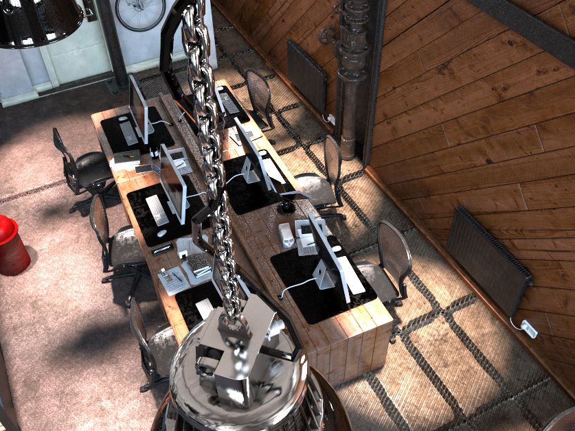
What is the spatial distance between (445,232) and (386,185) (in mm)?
1089

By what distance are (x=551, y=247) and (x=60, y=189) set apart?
558cm

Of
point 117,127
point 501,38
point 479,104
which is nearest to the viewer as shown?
point 501,38

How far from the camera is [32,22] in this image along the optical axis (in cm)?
249

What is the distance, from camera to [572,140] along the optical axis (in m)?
4.53

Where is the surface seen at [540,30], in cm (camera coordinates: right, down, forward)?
(180, -132, 440)

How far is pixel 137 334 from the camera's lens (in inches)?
189

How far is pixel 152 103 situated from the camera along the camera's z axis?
748 cm

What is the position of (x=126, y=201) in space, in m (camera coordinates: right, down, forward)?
(-1.67, -0.15, 6.27)

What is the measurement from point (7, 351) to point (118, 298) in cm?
116

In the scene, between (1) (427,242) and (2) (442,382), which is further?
(1) (427,242)

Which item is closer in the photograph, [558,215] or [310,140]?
[558,215]

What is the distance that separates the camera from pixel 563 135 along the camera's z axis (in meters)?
4.59

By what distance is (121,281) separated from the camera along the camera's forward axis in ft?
21.2

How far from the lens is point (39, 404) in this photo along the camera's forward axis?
5.47 meters

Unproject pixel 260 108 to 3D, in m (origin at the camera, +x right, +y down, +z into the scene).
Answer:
(-0.34, -1.34, 7.60)

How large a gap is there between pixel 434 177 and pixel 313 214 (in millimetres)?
1343

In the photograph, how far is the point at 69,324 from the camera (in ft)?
20.0

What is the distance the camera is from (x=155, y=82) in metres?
9.15

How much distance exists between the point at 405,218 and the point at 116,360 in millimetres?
3537

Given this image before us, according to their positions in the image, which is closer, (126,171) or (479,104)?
(479,104)

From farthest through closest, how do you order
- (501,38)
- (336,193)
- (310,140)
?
(310,140), (336,193), (501,38)

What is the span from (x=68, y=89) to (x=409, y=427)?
683cm
